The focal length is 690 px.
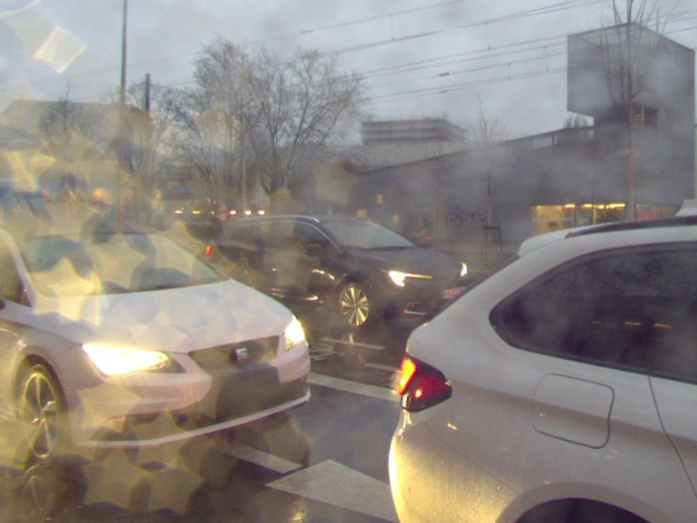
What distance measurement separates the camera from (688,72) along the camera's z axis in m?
45.2

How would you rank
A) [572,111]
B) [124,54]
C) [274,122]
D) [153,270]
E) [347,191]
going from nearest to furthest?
[153,270] < [124,54] < [572,111] < [347,191] < [274,122]

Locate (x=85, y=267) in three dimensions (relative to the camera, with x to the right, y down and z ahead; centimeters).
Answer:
(-255, 3, 720)

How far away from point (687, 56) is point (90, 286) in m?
48.8

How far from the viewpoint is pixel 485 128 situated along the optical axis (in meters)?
25.4

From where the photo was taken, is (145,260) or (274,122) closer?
(145,260)

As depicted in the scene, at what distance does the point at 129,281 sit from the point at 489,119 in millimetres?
20849

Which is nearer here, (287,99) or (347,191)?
(347,191)

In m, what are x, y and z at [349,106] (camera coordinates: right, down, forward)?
(0.16, -16.95, 77.85)

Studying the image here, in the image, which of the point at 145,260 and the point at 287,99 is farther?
the point at 287,99

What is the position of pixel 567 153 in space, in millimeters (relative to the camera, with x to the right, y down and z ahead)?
(14268, -6774, 43611)

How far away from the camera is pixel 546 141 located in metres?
44.7

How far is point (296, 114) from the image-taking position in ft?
237

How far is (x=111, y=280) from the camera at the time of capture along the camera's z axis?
20.7 ft

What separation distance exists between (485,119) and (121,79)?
12.5m

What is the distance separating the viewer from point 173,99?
7561 cm

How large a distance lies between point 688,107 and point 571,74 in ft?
31.0

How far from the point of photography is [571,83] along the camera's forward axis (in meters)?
43.1

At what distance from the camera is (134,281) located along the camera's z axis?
6413 millimetres

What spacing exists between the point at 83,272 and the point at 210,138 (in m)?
62.0

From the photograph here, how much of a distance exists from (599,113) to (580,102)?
2.79 metres

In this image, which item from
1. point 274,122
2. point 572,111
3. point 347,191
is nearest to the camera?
point 572,111

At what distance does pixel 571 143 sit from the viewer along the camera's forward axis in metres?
43.2
